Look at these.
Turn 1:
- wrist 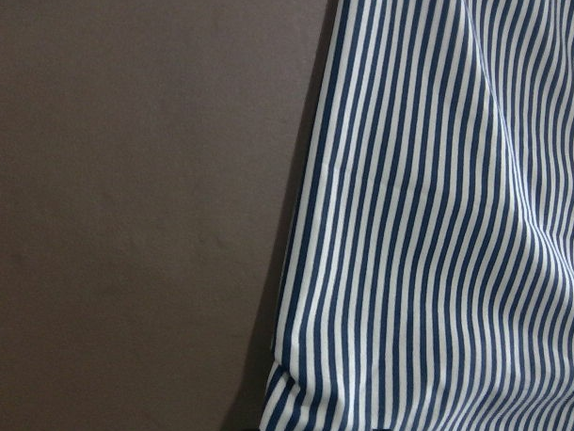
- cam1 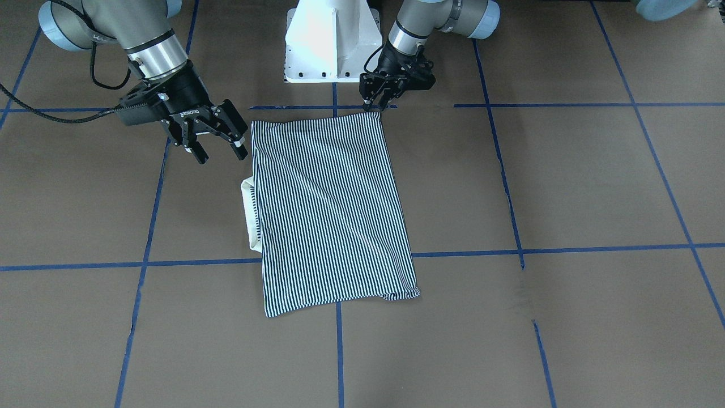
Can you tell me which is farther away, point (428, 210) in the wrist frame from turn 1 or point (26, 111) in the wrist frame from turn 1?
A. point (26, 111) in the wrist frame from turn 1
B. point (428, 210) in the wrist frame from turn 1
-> B
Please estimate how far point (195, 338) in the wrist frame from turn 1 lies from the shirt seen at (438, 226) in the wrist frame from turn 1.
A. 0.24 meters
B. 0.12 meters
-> B
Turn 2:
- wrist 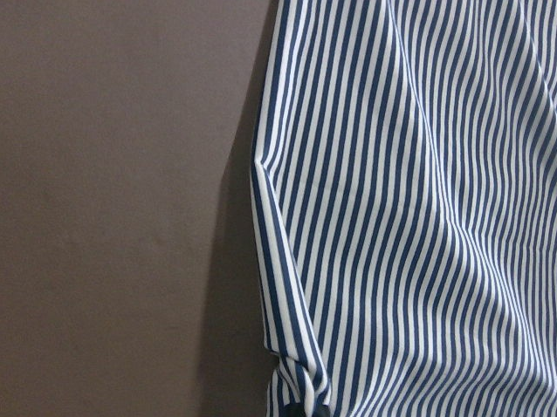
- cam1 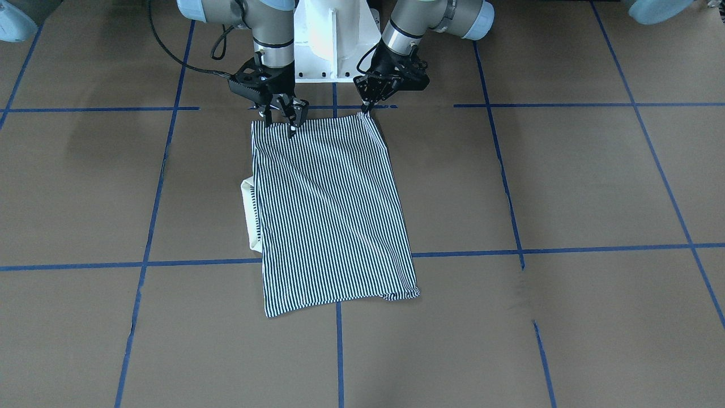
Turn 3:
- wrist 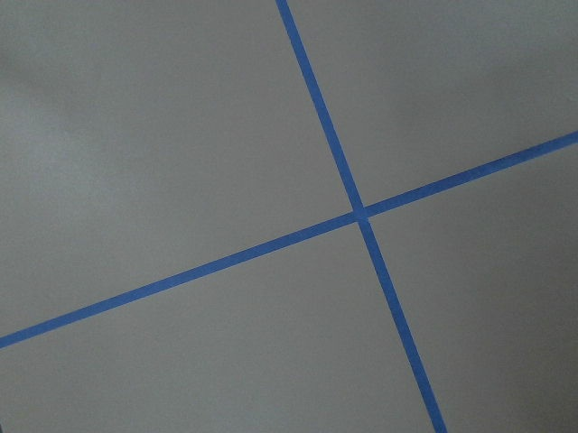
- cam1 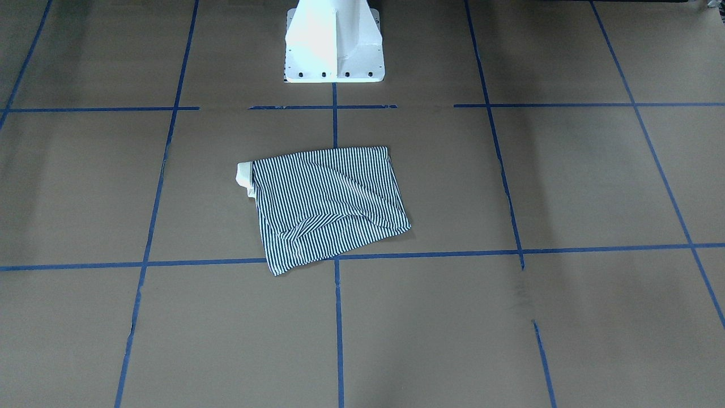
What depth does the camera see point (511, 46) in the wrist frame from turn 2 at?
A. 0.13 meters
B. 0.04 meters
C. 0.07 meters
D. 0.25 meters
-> D
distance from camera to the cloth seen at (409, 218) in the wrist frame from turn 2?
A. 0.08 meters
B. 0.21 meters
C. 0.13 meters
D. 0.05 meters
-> B
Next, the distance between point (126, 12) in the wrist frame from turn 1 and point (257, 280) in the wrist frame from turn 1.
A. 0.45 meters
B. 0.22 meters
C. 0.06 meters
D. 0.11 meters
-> D
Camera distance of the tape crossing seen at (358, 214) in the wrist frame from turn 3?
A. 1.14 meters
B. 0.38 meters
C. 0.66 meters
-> B
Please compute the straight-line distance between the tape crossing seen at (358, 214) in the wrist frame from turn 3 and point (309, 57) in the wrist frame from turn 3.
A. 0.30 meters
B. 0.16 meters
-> B
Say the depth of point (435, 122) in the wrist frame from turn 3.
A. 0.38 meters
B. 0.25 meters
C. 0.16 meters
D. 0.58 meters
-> A
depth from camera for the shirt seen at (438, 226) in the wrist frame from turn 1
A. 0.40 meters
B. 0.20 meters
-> B
